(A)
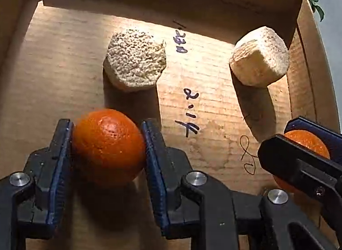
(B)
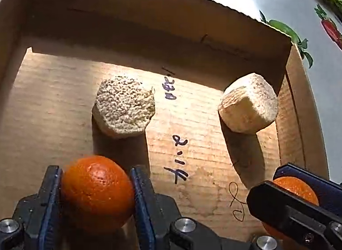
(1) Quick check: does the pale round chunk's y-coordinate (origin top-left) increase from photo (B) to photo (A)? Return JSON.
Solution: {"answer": "no"}
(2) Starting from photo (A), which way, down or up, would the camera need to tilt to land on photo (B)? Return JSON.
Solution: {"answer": "up"}
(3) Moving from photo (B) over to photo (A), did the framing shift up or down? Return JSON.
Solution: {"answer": "down"}
